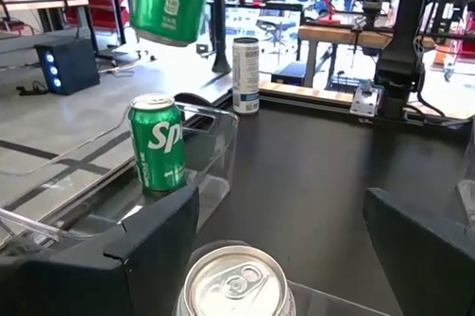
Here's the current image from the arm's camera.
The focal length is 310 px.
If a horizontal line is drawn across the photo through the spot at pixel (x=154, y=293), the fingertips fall above it.
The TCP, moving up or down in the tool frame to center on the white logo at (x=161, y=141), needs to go 6.7 centimeters down.
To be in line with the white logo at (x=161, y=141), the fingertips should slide 12.8 centimeters left.
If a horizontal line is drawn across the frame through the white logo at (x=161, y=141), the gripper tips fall below it.
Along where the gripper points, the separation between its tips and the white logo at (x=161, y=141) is 26.8 centimeters.
